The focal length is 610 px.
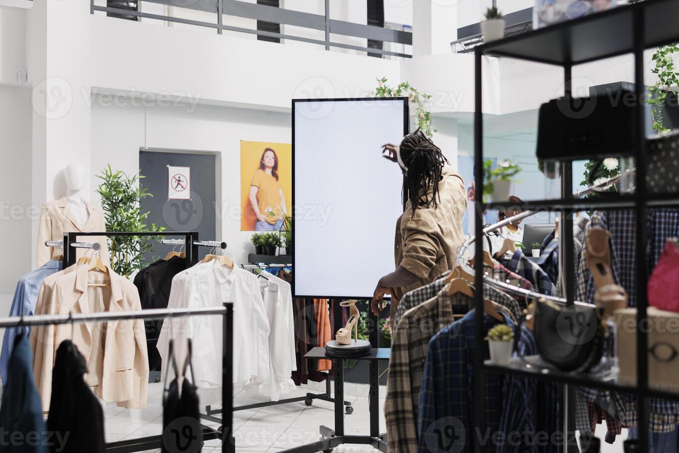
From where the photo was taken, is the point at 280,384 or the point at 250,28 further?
the point at 250,28

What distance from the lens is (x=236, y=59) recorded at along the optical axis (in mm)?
6803

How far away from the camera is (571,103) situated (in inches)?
58.7

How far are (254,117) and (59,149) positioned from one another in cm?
236

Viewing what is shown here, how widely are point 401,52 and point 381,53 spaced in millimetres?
1243

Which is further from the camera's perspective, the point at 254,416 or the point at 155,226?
the point at 155,226

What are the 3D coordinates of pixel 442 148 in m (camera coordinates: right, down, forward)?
(1.46, -1.10, 8.58)

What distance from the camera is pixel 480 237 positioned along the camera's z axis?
167 centimetres

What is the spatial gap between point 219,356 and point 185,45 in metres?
4.03

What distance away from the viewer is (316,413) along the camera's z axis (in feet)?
15.1

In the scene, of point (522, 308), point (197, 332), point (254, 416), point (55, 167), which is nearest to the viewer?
point (522, 308)

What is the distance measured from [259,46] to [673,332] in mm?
6283

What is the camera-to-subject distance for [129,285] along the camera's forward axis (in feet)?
11.2

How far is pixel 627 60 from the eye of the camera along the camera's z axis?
22.5ft

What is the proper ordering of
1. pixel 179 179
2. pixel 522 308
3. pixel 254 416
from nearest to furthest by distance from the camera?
pixel 522 308
pixel 254 416
pixel 179 179

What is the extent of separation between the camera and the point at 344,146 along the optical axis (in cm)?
343

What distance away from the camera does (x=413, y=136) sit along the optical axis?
9.12 feet

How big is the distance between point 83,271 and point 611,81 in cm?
600

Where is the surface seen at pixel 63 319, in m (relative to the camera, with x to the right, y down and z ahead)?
(-0.69, 0.23, 1.54)

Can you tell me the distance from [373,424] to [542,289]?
152cm

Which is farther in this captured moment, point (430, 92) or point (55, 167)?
point (430, 92)

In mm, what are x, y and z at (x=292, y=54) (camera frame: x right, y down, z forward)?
(-553, -2012, 7130)

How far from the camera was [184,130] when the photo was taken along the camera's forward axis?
6.94 m
